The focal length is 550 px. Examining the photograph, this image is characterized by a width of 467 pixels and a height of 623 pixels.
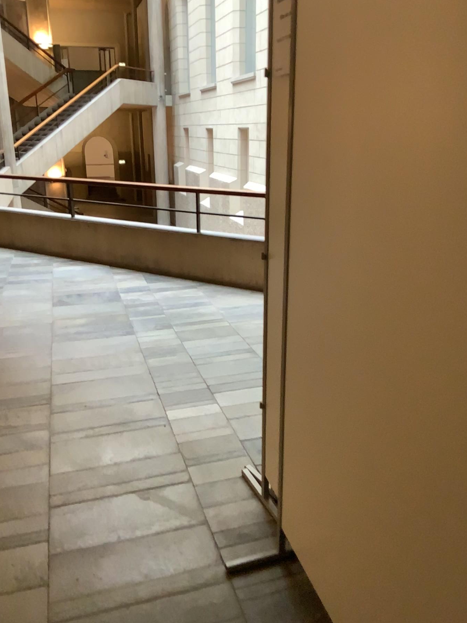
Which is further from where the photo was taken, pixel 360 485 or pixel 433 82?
pixel 360 485

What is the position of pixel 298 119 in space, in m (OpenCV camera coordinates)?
(0.18, -0.53, 1.51)

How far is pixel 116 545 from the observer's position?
6.79 feet

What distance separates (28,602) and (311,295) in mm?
1379

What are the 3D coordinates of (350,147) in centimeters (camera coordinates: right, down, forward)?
(26, -36, 122)

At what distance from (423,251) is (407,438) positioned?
38 centimetres

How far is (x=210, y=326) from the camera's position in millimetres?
4313

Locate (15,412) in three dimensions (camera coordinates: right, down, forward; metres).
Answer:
(-1.20, 0.56, 3.03)

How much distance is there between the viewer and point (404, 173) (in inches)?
40.9

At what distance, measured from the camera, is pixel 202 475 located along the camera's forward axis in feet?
8.14

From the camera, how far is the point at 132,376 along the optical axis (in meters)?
3.48

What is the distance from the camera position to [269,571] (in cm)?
194

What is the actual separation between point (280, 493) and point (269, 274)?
2.52 ft

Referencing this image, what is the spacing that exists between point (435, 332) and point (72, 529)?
173cm

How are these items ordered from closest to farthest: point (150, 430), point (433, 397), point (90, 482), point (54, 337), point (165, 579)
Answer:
point (433, 397), point (165, 579), point (90, 482), point (150, 430), point (54, 337)

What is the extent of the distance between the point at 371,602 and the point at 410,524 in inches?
13.3

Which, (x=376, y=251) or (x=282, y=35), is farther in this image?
(x=282, y=35)

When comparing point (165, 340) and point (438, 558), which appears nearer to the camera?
point (438, 558)

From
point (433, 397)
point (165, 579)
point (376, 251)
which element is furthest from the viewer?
point (165, 579)

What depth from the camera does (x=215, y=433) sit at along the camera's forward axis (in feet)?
9.22

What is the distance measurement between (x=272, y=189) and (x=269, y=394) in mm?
739

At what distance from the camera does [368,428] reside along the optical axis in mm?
1272

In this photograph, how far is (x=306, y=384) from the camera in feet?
5.33
